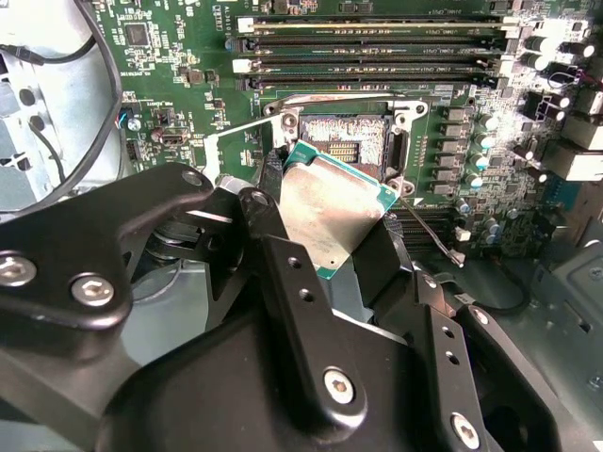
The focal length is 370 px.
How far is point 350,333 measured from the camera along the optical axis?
86 mm

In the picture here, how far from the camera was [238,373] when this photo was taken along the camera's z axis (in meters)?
0.065

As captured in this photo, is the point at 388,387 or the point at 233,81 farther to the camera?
the point at 233,81

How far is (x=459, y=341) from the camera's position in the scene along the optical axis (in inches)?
3.65

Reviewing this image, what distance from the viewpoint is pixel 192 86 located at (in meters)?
0.226

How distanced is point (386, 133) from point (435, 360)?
18.4 cm

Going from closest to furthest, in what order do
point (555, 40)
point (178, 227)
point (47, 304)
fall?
point (47, 304)
point (178, 227)
point (555, 40)

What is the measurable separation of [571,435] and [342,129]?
0.194 meters

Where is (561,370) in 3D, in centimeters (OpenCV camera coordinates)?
(14.8, 8.3, 21.0)

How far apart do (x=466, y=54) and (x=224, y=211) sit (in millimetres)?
185

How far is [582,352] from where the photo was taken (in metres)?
0.214

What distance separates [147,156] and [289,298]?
0.208 meters

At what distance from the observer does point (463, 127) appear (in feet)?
0.791

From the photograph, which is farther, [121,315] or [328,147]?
[328,147]

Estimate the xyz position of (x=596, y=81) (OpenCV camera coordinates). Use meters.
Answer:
(0.173, -0.083, 0.215)

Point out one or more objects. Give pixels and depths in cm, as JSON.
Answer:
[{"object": "thin locking lever", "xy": [429, 229], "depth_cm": 26.5}, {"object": "cpu cover", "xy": [240, 128], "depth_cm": 23.6}]

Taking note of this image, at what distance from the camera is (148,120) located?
0.236m

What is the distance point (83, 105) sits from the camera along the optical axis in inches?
9.40
